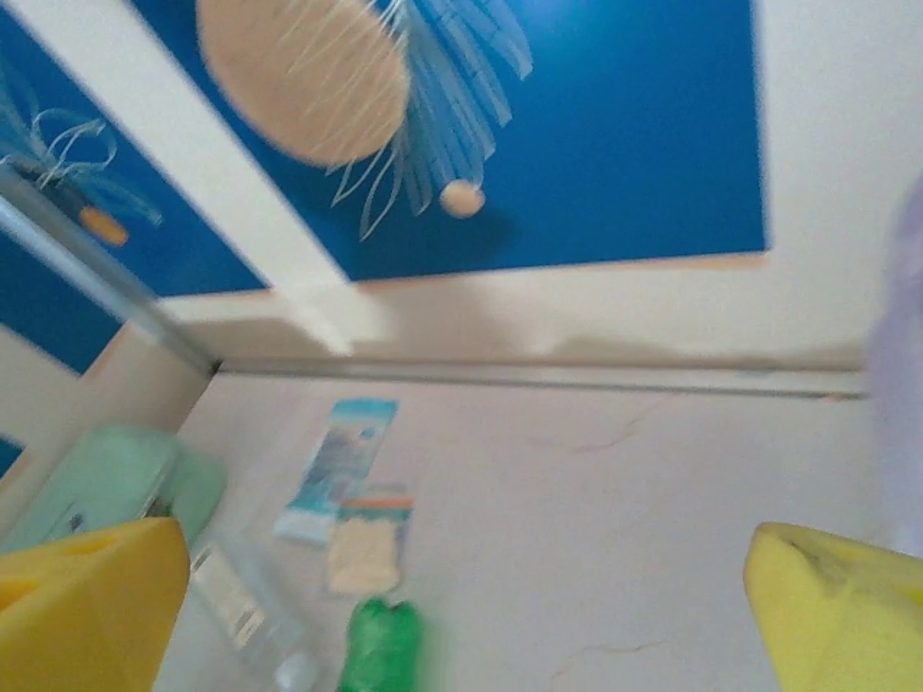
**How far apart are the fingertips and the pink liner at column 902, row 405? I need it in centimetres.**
16.1 cm

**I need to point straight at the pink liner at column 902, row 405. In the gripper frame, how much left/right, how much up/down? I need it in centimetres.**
13.7 cm right, 2.4 cm down

